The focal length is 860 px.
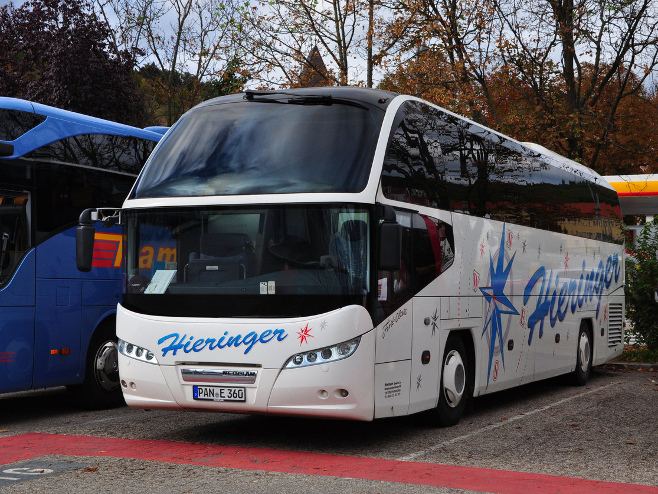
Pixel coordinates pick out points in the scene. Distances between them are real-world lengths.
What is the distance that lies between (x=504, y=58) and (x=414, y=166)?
14.7 m

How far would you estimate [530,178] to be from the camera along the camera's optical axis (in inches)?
500

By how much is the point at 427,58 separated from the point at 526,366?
12.5 m

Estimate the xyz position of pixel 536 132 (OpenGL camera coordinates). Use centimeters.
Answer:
(537, 295, -2219)

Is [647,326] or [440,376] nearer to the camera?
[440,376]

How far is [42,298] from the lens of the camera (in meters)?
10.1

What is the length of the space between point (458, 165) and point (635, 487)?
461cm

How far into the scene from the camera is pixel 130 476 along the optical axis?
6756mm

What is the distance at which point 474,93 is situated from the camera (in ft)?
80.0

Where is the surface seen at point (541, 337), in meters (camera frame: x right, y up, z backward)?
(3.12, -1.33, -12.61)

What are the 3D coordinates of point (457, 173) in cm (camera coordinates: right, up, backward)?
(152, 87, -1011)

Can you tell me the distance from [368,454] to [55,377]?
433 centimetres

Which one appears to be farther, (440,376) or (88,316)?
(88,316)

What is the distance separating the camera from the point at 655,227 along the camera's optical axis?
17.7 metres

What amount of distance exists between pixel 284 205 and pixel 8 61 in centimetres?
2067

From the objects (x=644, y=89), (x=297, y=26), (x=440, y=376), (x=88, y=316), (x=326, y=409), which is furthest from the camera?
(x=644, y=89)

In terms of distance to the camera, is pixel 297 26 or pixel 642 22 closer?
pixel 642 22

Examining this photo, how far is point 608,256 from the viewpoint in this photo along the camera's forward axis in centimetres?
1656

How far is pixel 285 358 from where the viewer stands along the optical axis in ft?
24.9

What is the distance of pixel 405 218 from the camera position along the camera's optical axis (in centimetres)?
852

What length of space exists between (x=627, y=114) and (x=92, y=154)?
1163 inches

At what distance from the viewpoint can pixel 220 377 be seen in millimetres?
7781

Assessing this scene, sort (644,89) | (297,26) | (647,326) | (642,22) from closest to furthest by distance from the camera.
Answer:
1. (647,326)
2. (642,22)
3. (297,26)
4. (644,89)
